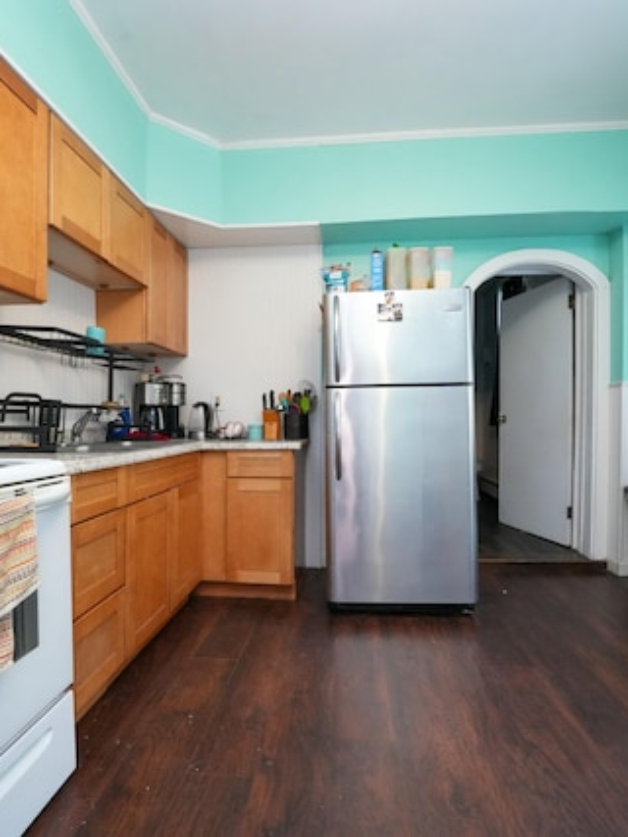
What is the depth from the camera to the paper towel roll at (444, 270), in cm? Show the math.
Edge pixels: (443, 246), (442, 288)
Actual size across the line of sight ~ 22.7 cm
Apparent size = sqrt((443 - 442)**2 + (288 - 246)**2) = 42 px
Focal length ~ 460 px
Depth = focal length * actual size / apparent size = 460 * 22.7 / 42 = 248.6 cm
